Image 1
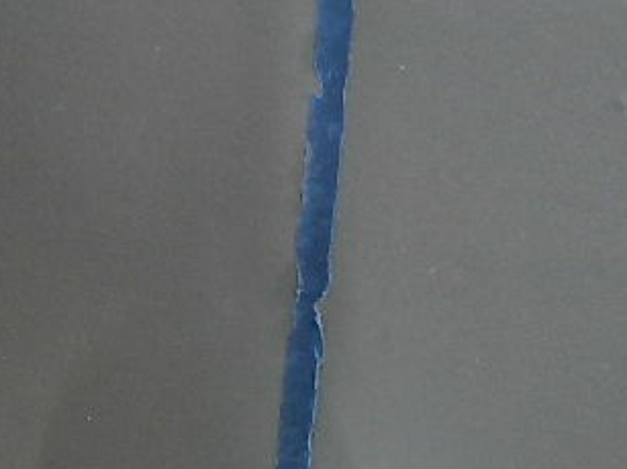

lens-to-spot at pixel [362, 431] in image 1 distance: 25.1 cm.
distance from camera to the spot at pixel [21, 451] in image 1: 24.4 cm.
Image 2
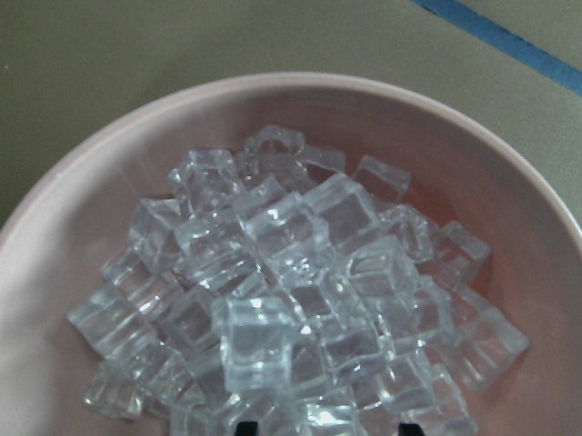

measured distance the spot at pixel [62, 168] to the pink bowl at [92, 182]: 1.6 cm.
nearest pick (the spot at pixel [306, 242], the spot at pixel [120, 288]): The spot at pixel [306, 242].
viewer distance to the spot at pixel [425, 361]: 16.9 cm.
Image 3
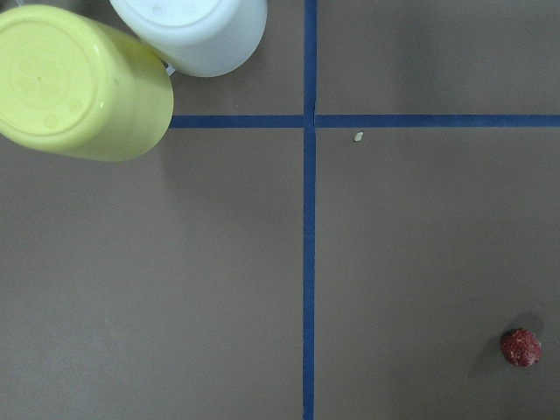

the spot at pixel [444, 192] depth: 33.5 cm.
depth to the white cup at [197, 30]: 16.5 cm.
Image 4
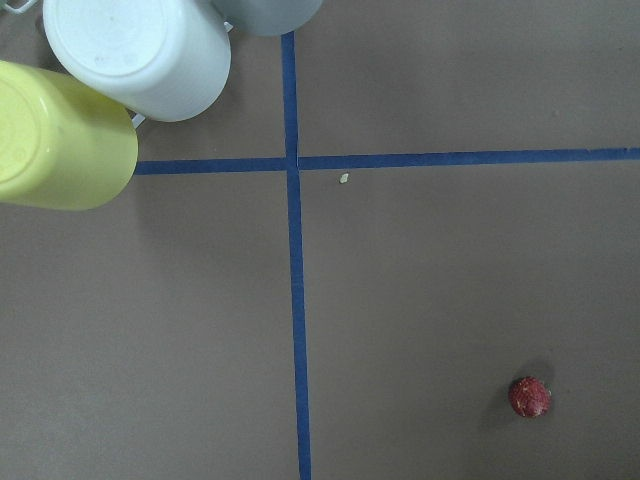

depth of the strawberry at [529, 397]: 35.6 cm.
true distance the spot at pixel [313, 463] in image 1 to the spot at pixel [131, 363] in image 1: 5.5 cm.
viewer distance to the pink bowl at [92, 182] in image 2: 13.0 cm.
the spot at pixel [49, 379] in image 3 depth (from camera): 34.6 cm.
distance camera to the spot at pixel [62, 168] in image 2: 11.5 cm.
